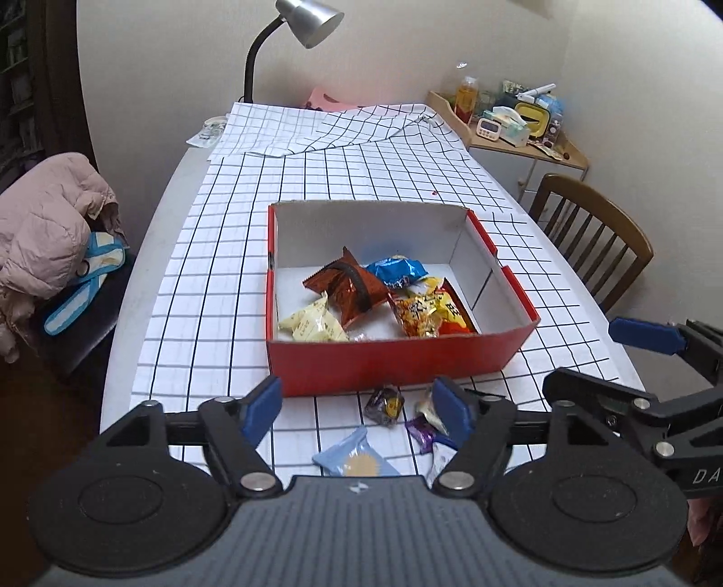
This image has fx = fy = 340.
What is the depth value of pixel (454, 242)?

around 19.6 inches

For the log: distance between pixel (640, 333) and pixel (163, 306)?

around 19.6 inches

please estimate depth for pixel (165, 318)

around 15.3 inches

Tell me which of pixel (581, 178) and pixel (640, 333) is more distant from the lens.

pixel (581, 178)

